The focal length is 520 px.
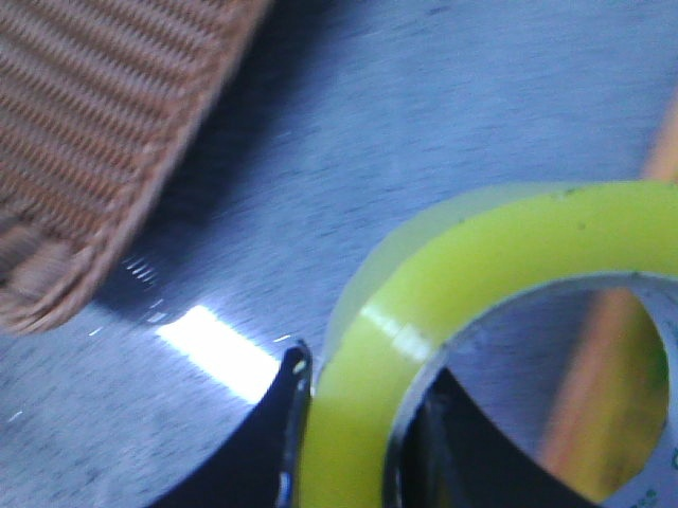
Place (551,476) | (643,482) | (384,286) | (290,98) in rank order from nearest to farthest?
1. (551,476)
2. (384,286)
3. (643,482)
4. (290,98)

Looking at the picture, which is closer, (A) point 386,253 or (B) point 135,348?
(A) point 386,253

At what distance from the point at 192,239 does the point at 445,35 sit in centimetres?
19.1

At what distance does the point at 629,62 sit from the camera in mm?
293

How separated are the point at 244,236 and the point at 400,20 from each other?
0.522ft

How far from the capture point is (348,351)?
0.089 metres

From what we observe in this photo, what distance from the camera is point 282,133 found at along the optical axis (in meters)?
0.306

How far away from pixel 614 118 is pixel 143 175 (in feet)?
0.818

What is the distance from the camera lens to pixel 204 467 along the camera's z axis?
72 mm

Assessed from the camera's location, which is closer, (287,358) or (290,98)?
(287,358)

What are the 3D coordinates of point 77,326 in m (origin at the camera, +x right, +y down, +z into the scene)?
(-0.152, 0.048, 0.299)

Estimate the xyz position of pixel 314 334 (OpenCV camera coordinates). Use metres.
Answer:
(-0.016, 0.050, 0.284)

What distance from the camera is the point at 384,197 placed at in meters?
0.294

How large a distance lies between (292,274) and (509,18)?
0.640 feet

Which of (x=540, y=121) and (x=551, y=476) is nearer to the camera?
(x=551, y=476)

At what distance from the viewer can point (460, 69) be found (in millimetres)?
303

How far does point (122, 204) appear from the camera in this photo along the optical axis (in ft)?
0.779

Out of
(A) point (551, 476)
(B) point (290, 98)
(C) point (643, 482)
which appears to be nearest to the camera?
(A) point (551, 476)

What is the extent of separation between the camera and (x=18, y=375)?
0.978ft

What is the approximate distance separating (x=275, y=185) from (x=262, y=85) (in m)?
0.064

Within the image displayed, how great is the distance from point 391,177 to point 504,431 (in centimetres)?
14.7

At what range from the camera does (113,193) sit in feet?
0.956

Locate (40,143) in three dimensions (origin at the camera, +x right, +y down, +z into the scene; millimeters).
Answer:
(-175, -58, 304)
